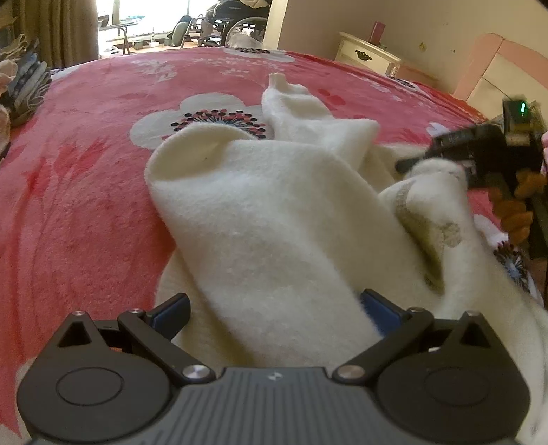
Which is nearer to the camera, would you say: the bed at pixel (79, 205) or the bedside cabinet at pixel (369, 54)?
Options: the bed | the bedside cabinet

the bed

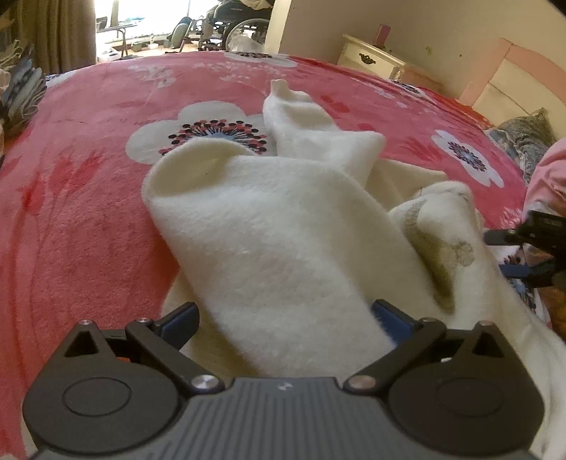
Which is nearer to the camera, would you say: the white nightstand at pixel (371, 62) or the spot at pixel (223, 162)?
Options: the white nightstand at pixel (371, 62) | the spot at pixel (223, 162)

the spot at pixel (223, 162)

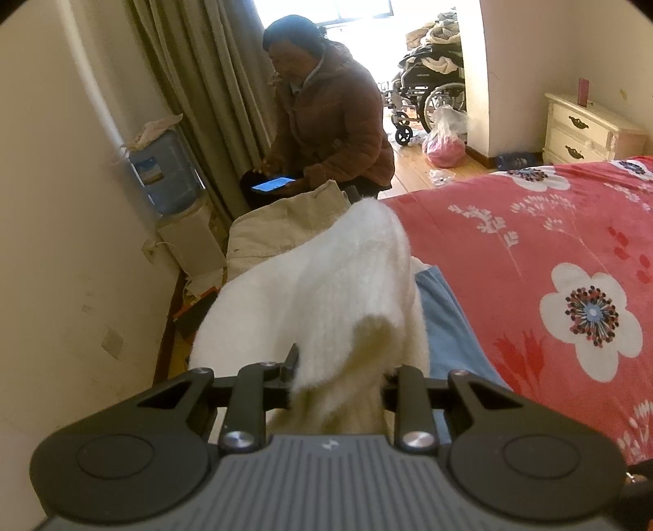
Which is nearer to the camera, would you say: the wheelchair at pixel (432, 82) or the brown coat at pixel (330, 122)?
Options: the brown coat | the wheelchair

the brown coat

